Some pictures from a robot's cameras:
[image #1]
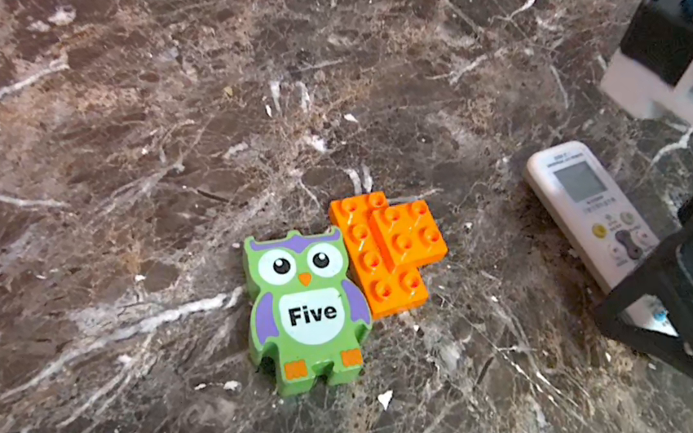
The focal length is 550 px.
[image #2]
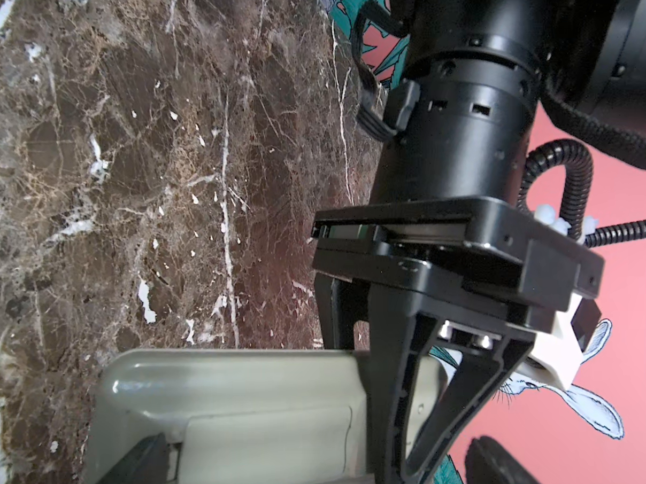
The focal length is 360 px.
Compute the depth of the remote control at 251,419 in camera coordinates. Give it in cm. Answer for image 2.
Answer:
around 10.6 centimetres
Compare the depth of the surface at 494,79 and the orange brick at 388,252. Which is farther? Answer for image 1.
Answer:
the surface at 494,79
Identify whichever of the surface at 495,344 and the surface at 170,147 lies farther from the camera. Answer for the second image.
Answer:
the surface at 170,147
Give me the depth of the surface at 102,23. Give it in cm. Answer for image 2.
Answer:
around 27.4 centimetres
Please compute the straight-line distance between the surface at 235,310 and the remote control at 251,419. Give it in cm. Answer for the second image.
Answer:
around 23.5 centimetres
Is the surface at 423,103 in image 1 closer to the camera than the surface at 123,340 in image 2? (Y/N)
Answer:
N
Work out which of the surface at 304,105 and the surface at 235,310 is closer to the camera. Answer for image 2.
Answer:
the surface at 235,310
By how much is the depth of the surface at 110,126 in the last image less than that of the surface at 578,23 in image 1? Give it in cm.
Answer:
18.7 centimetres
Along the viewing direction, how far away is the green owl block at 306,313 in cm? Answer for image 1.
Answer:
around 25.1 centimetres
